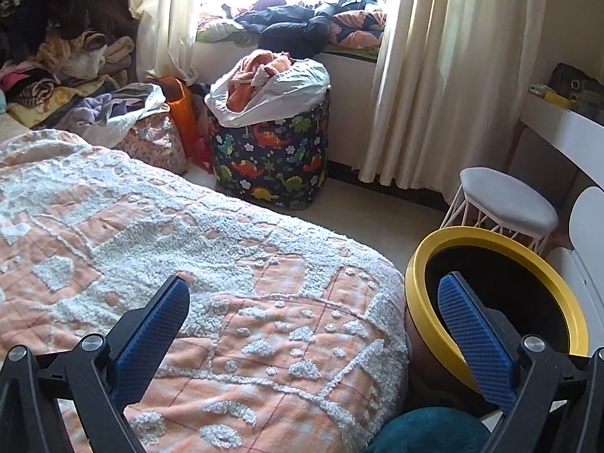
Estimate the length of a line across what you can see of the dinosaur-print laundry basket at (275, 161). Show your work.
Actual size ≈ 50.0 cm
Edge pixels: (212, 155), (326, 147)
Size in pixels = sqrt((326 - 212)^2 + (155 - 147)^2) = 114 px
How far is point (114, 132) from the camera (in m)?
1.05
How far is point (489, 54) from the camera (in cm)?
99.9
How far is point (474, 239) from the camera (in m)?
0.39
